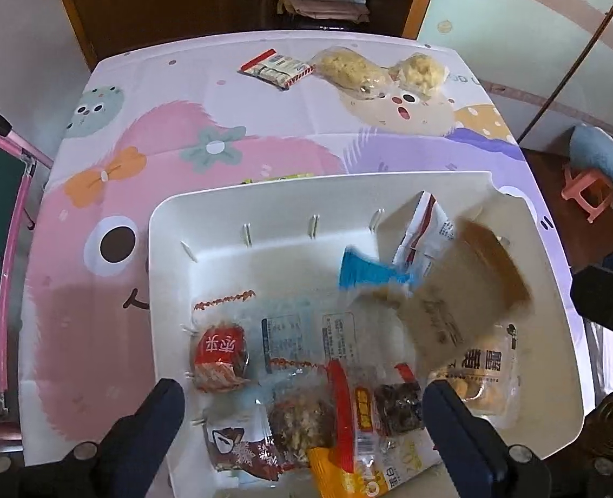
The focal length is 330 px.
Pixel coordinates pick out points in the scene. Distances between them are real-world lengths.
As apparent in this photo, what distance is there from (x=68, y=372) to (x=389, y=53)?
0.61 meters

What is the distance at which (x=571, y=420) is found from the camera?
0.598ft

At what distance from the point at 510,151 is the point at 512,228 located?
0.21 metres

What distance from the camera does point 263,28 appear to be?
1.27m

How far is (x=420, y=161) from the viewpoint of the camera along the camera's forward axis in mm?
369

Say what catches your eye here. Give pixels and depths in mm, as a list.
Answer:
- red-and-white packet [277,70]: 403 mm
- blurred blue packet [369,274]: 262 mm
- white tray [171,317]: 220 mm
- blurred brown cracker packet [463,296]: 171 mm

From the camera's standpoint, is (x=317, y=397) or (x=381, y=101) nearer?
(x=317, y=397)

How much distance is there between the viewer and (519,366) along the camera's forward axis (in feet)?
0.84

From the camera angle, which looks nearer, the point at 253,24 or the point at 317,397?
the point at 317,397

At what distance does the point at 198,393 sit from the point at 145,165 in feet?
0.84

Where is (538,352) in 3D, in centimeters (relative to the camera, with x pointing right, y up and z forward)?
(21.0, -8.5, 23.6)

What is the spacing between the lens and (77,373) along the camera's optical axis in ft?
0.79

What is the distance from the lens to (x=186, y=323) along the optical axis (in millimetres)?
251

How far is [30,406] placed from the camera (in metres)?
0.22

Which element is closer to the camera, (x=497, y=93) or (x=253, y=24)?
(x=497, y=93)

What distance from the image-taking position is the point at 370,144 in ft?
1.22

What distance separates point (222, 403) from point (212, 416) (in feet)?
0.04

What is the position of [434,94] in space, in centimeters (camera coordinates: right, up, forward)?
(18.8, 23.4, 43.2)
